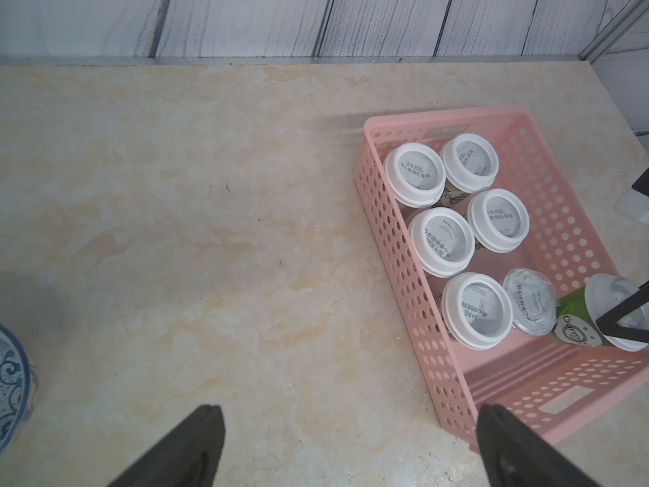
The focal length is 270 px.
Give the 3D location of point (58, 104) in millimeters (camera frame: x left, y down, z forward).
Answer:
(295, -144, 329)

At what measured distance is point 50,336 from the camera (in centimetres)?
25.1

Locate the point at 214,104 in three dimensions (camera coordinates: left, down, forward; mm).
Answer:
(141, -168, 369)

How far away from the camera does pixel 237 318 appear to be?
283 millimetres

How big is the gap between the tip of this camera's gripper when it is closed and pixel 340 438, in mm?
210

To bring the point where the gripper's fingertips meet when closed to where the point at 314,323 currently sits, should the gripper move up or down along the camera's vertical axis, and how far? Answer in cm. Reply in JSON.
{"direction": "down", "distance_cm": 2.8}

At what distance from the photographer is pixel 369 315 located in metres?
0.31

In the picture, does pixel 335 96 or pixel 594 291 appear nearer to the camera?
pixel 594 291

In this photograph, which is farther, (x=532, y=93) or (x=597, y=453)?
(x=532, y=93)

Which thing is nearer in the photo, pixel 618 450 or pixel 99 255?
pixel 99 255

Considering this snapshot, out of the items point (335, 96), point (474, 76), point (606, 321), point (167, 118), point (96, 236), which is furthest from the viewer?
point (474, 76)

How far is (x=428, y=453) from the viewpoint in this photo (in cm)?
26.9

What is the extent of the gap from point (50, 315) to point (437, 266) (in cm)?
35.9

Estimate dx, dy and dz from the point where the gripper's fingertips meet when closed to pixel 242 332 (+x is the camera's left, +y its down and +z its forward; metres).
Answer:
(0.088, 0.032, 0.186)

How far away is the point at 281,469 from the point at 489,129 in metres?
0.45

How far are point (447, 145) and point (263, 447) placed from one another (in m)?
0.36

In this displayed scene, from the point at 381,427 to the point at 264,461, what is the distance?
0.12 m

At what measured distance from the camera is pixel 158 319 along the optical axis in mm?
270

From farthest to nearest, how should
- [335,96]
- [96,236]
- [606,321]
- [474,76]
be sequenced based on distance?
[474,76] > [335,96] > [96,236] > [606,321]

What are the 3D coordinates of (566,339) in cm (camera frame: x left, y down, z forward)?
(-27.1, 10.0, 28.5)

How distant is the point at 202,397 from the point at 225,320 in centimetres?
6.6

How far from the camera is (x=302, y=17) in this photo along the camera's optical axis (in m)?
0.40

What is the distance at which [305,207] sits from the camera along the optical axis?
0.34m

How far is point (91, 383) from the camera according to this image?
24.5cm

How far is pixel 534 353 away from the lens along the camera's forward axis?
1.072 ft

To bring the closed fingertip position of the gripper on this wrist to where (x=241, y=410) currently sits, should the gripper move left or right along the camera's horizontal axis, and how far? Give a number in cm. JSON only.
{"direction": "left", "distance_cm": 8.3}

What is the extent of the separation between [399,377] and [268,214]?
227mm
